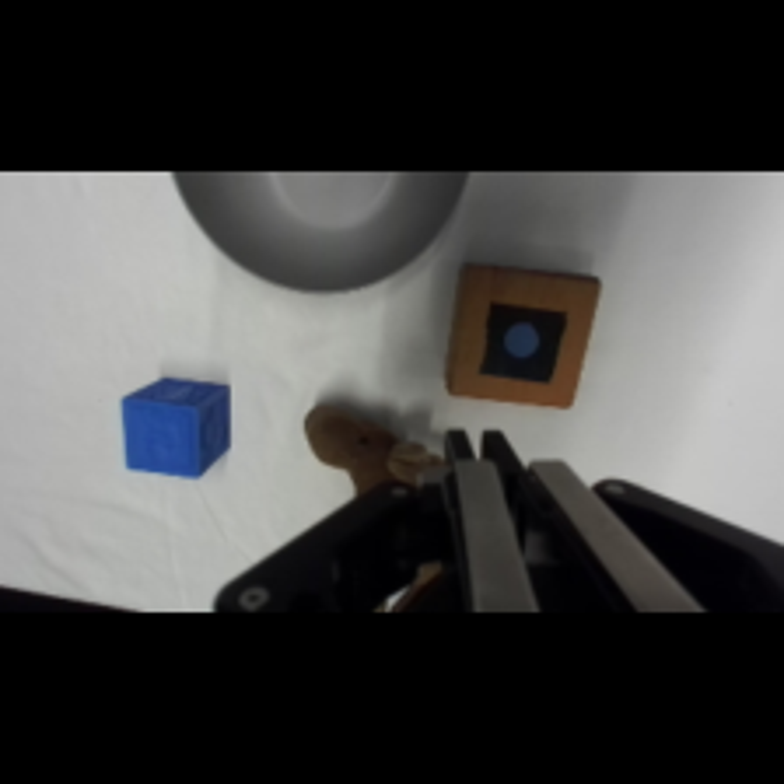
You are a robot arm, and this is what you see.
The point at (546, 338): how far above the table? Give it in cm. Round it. 3cm
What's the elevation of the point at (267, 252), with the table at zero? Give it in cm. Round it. 4cm
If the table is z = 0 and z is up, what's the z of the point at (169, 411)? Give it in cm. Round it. 5cm
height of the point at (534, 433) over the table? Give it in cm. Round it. 0cm
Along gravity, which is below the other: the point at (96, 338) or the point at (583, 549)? the point at (96, 338)
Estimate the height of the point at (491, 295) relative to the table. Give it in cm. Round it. 3cm
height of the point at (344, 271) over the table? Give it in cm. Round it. 4cm
